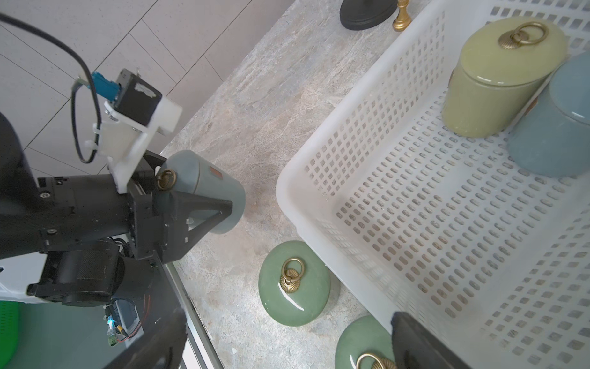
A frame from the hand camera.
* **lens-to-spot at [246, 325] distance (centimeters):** 30.6
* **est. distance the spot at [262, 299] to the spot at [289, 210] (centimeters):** 9.3
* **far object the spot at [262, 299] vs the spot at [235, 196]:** spot at [235, 196]
